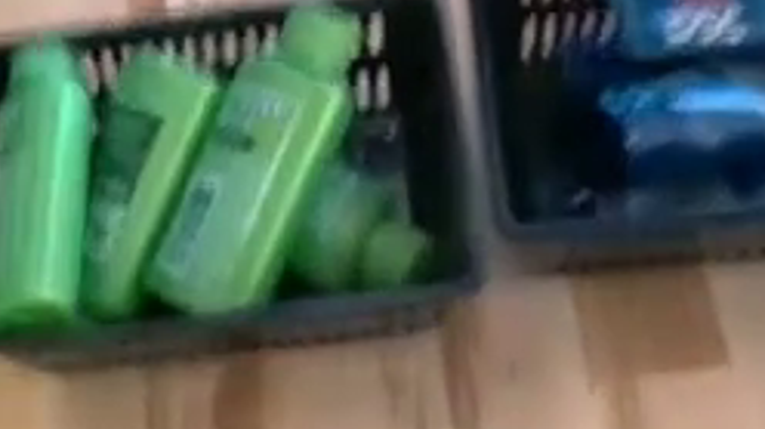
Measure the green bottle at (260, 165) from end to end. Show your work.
Physical size ≈ 9.9 cm
Opposite edges: (195, 312), (332, 8)
Size in pixels = √((332 − 195)² + (312 − 8)²) = 333 px
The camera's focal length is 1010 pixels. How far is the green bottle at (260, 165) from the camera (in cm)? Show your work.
Depth = focal length × physical size / size in pixels = 1010 × 9.9 / 333 = 30.0 cm
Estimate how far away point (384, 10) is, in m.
0.317
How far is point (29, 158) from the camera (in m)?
0.291
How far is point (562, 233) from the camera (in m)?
0.270
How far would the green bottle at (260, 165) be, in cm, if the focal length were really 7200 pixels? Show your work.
Depth = focal length × physical size / size in pixels = 7200 × 9.9 / 333 = 214.1 cm
